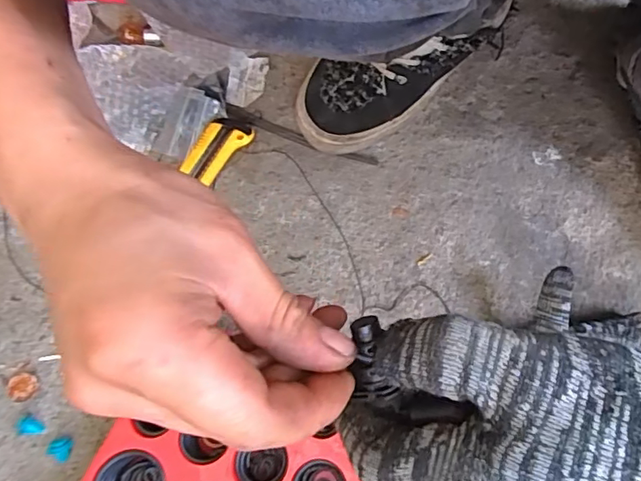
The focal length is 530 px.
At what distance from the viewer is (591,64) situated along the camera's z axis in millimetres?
488

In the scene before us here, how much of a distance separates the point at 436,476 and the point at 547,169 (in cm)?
37.2

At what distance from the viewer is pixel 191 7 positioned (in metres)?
0.167

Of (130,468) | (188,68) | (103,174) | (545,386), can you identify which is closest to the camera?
(545,386)

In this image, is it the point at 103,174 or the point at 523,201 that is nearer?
the point at 103,174

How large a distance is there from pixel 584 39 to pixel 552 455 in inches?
18.75

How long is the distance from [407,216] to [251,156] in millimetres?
162

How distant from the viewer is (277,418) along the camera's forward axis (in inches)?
6.58

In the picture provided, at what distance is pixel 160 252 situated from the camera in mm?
169

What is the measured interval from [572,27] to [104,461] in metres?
0.562

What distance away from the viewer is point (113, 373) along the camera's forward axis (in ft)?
0.500

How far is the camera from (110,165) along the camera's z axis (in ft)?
0.608

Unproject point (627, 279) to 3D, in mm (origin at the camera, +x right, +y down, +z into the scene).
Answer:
(269, 34, 432)

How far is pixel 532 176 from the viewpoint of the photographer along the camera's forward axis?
0.468 meters

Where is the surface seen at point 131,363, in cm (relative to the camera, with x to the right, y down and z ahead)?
(-5.0, 3.3, 15.1)

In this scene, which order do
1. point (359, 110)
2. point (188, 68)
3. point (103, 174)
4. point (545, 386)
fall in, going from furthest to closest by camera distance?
1. point (188, 68)
2. point (359, 110)
3. point (103, 174)
4. point (545, 386)

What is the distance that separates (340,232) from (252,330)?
297mm

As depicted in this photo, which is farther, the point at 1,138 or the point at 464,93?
the point at 464,93

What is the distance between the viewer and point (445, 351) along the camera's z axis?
6.71 inches

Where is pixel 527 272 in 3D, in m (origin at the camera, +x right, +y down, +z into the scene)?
(0.183, 0.028, 0.445)

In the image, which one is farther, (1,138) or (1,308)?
(1,308)

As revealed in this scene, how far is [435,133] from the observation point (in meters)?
0.495

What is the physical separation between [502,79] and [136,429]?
444 millimetres
